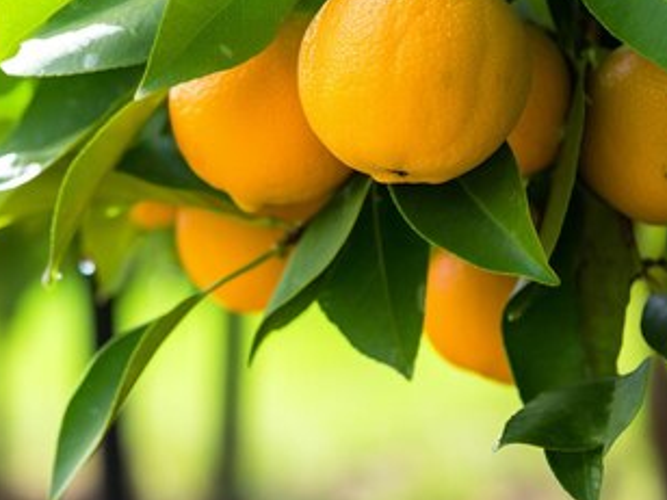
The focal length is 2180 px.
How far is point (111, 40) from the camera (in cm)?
66.6
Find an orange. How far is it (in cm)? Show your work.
Pixel: (414, 72)
Edge pixels: (299, 98), (529, 46)
Size in the image = sqrt((529 - 299)**2 + (98 - 46)**2) = 236 px
Physical size ~ 7.0 cm
Distance from the camera = focal length * physical size / size in the image = 2180 * 7.0 / 236 = 64.7 cm
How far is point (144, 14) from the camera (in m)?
0.667
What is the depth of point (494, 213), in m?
0.669
